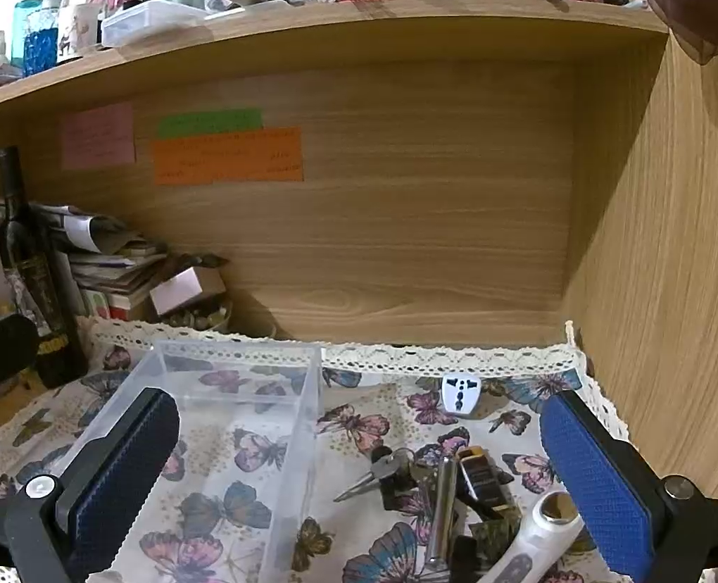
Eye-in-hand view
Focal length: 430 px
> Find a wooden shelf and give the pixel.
299,27
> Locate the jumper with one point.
No jumper in view, so I can't say.
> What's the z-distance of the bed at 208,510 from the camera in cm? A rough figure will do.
The camera can't see the bed from here.
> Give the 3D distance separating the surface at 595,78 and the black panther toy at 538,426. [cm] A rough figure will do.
This image doesn't seem to have a black panther toy in it.
